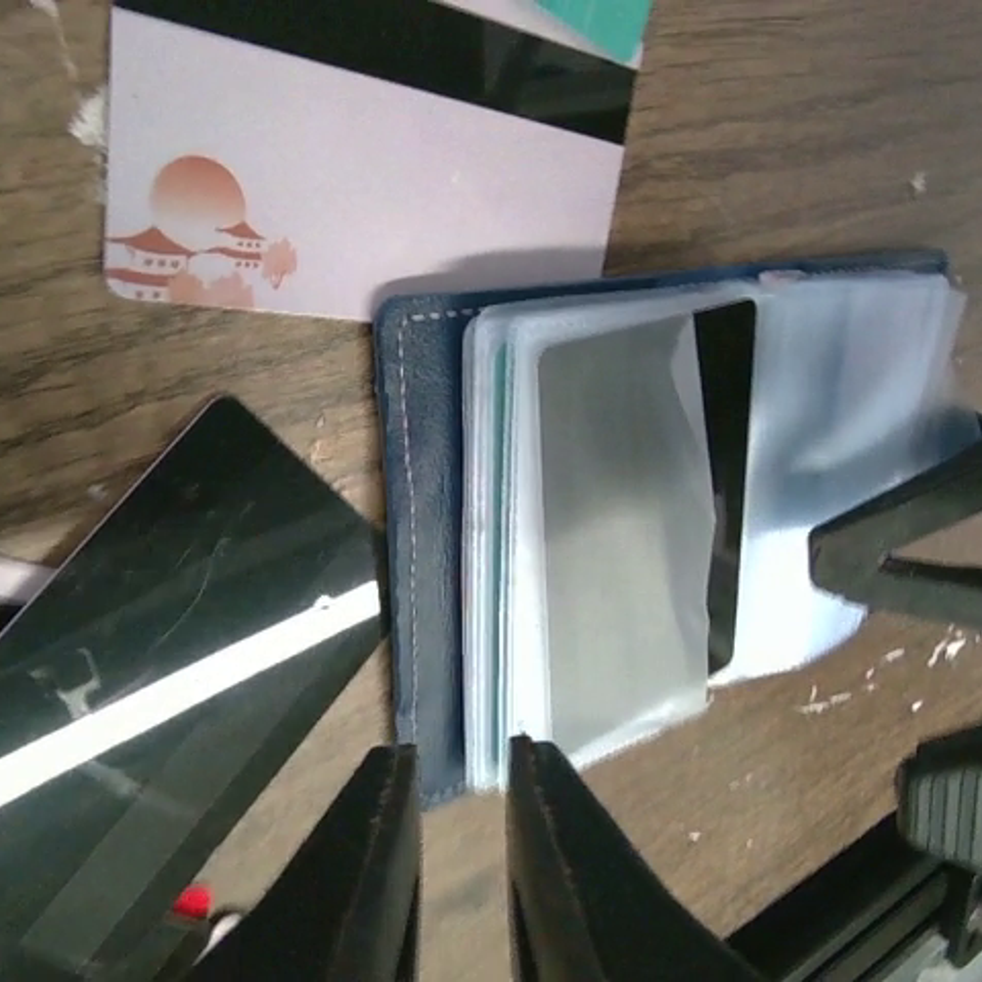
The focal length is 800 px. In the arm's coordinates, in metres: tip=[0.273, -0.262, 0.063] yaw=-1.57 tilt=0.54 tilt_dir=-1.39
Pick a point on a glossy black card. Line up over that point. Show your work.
Glossy black card: pixel (80, 772)
Where the gripper would land: (307, 613)
Error right in the picture ≈ -0.039 m
Error up in the picture ≈ -0.017 m
Picture right, in the arm's axes = (cos(yaw), sin(yaw)) = (cos(-1.57), sin(-1.57)) = (0.001, -1.000)
Picture up, in the arm's axes = (-sin(yaw), cos(yaw)) = (1.000, 0.001)
Move = error right × picture right + error up × picture up = -0.039 × (0.001, -1.000) + (-0.017) × (1.000, 0.001) = (-0.017, 0.039) m
Target = tip + move = (0.273, -0.262) + (-0.017, 0.039) = (0.256, -0.223) m
Distance to move = √((-0.017)² + 0.039²) = 0.043 m
Lined up before moving (within 0.02 m)? 0.043 ≥ 0.02, so no
